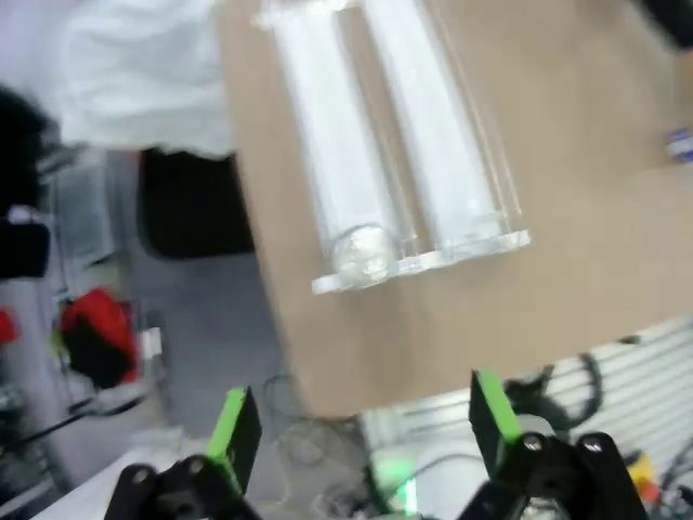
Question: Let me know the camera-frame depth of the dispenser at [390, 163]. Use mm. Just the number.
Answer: 440

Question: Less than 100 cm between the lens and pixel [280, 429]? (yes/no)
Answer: no

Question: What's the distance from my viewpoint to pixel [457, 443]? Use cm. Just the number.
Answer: 55.3

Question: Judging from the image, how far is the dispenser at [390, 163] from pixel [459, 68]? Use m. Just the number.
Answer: 0.156

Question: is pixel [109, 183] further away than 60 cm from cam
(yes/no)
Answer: yes

